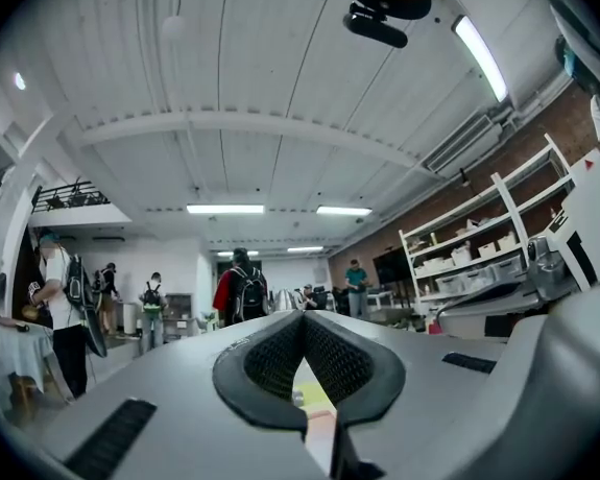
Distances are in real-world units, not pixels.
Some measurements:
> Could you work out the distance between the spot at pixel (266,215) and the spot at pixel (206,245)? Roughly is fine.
235 cm
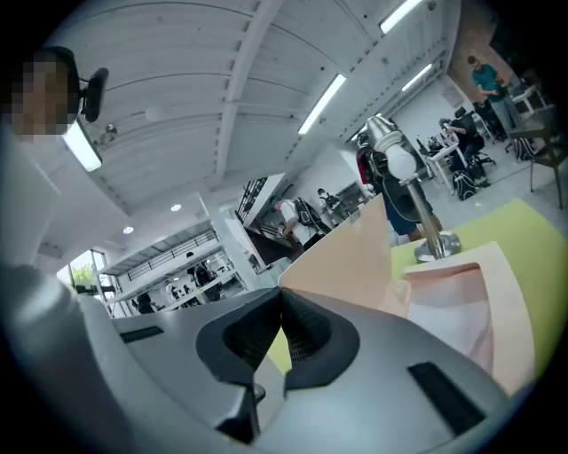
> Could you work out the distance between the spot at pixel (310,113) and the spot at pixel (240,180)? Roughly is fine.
196 cm
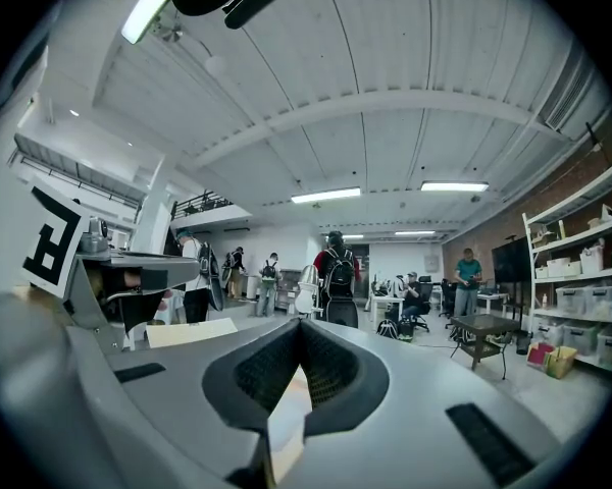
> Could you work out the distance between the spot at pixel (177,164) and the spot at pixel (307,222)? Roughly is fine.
357 cm
